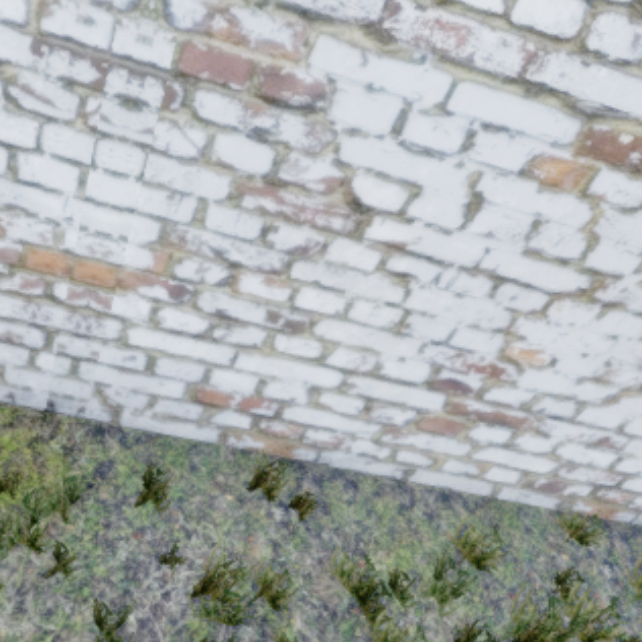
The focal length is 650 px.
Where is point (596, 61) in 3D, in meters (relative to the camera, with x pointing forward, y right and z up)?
(3.18, 1.41, 1.34)

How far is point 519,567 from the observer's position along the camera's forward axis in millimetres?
5920

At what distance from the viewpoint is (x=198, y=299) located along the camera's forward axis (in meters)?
4.36

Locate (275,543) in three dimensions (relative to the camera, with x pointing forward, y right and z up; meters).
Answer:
(5.25, -0.36, -1.60)

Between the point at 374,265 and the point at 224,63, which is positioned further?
the point at 374,265

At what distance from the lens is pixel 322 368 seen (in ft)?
16.1

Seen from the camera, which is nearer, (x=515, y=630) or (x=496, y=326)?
(x=496, y=326)

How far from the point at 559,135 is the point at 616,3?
0.75m

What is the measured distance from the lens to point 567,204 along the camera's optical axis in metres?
3.86

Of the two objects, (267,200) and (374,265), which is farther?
(374,265)

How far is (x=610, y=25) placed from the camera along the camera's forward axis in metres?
3.04

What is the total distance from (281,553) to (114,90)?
11.8 ft

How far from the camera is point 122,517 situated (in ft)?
16.2

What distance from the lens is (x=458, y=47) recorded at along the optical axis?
10.2 ft

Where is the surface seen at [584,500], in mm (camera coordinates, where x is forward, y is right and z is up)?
(6361, 2365, -1541)

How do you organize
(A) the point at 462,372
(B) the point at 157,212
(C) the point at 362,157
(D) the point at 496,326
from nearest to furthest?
1. (C) the point at 362,157
2. (B) the point at 157,212
3. (D) the point at 496,326
4. (A) the point at 462,372

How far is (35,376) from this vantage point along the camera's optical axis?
4910mm

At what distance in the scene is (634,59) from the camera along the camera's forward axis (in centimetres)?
318

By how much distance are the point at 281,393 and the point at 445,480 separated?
187cm

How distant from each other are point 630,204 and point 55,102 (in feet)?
11.0

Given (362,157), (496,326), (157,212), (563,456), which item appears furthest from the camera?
(563,456)

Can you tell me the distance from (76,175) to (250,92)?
3.80 ft

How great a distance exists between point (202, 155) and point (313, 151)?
0.63 metres
